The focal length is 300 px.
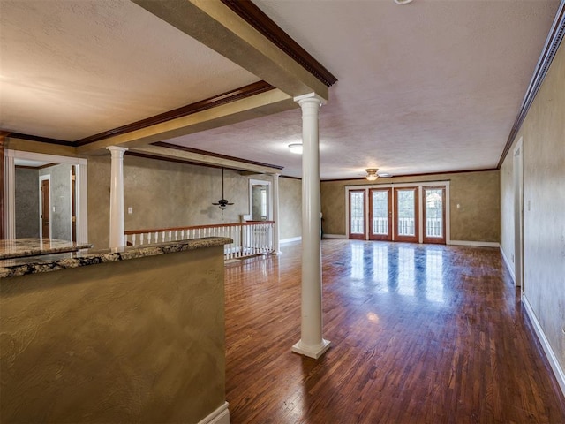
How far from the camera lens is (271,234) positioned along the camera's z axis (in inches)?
322

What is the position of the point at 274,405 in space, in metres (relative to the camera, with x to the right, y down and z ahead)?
(-0.05, 1.25, 1.94)

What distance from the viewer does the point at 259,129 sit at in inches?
171

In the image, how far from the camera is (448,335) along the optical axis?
293 centimetres

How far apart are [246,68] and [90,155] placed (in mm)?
4558

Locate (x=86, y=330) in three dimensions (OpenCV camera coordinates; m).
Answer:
(-0.78, 0.47, 1.19)

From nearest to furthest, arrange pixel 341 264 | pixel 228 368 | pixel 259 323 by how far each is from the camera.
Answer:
1. pixel 228 368
2. pixel 259 323
3. pixel 341 264

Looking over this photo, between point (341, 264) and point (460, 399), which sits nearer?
point (460, 399)

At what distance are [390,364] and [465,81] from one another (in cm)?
260

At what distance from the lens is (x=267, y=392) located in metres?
2.06

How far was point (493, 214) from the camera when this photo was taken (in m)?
9.09

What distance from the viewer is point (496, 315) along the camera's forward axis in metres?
3.43

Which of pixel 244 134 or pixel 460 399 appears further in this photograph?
pixel 244 134

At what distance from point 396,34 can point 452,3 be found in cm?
37

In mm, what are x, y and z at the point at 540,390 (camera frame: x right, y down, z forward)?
(1761, 1219, 2039)

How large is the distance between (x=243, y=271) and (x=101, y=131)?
3.39 metres

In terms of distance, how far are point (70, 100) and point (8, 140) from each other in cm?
212

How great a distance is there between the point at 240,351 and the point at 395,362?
1.31 metres

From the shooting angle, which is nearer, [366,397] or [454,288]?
[366,397]

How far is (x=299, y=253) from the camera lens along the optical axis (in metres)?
8.37

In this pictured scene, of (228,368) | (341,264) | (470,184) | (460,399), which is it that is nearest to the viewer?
(460,399)

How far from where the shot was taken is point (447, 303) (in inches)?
153

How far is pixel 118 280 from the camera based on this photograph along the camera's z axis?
130cm
